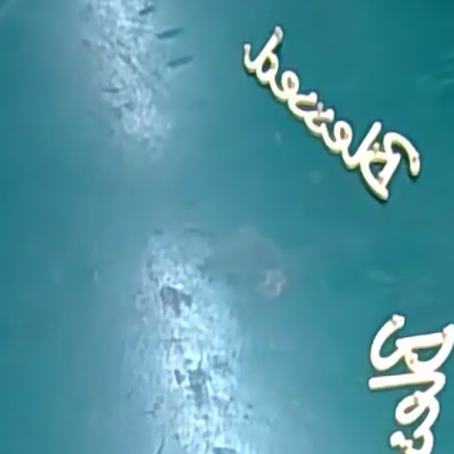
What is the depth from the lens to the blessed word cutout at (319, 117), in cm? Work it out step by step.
Edges: (269, 34), (416, 178)
Real span across the line of sight ≈ 5.8 cm
Span in the image = sqrt((416 - 269)^2 + (178 - 34)^2) = 206 px
Focal length ≈ 820 px
Distance = focal length * real span / span in the image = 820 * 5.8 / 206 = 23.1 cm
